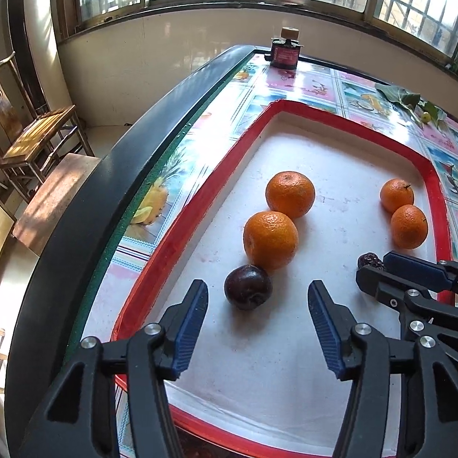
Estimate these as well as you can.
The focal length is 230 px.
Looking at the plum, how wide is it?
around 26 mm
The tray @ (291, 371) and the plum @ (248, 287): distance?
around 58 mm
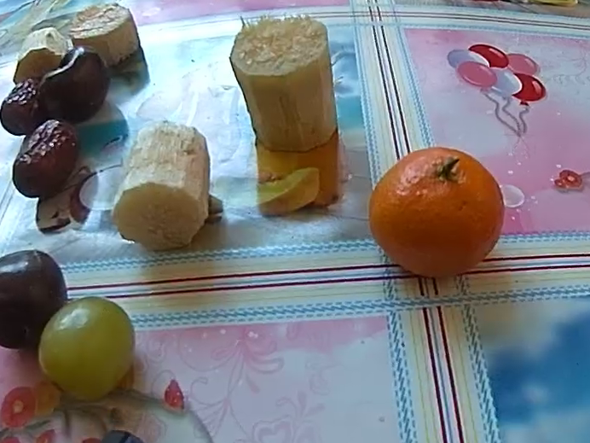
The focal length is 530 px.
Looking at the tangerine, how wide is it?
around 31 mm
